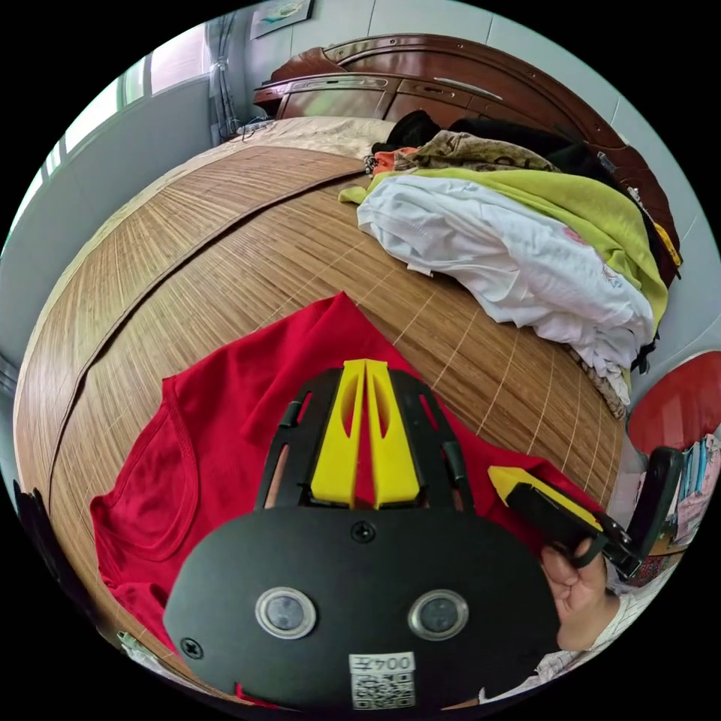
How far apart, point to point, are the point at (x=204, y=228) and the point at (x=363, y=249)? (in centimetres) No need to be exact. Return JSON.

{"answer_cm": 28}

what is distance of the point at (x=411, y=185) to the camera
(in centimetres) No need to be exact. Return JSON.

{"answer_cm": 18}

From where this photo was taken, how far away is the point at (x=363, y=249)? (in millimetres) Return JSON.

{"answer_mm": 251}

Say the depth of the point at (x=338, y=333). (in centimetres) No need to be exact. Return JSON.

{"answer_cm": 18}

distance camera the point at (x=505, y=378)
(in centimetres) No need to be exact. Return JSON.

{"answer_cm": 20}

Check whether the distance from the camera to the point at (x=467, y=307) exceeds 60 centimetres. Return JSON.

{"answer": false}

